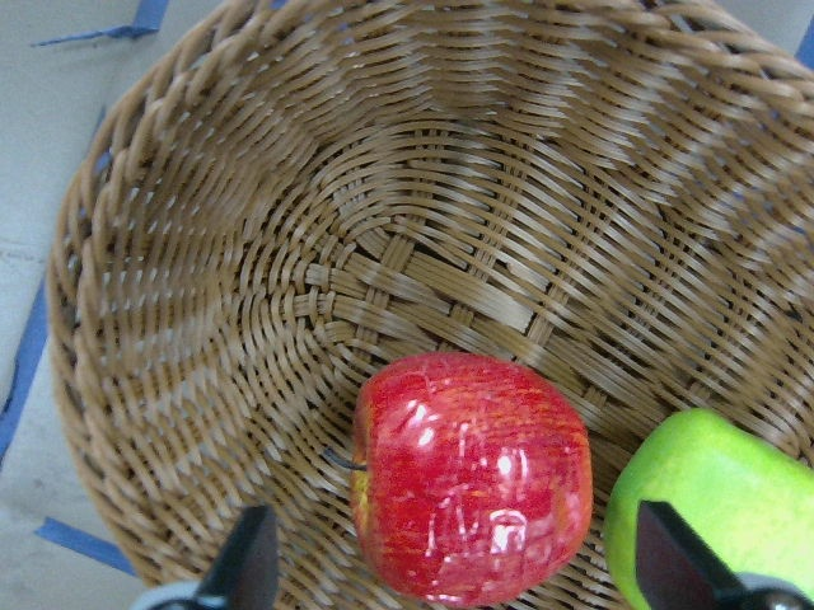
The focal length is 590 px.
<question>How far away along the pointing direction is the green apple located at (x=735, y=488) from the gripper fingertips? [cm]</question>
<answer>Something like 2.2 centimetres.</answer>
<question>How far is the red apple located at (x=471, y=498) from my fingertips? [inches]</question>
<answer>It's 0.3 inches.</answer>
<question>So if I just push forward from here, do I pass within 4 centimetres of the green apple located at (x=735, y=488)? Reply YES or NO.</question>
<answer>NO</answer>
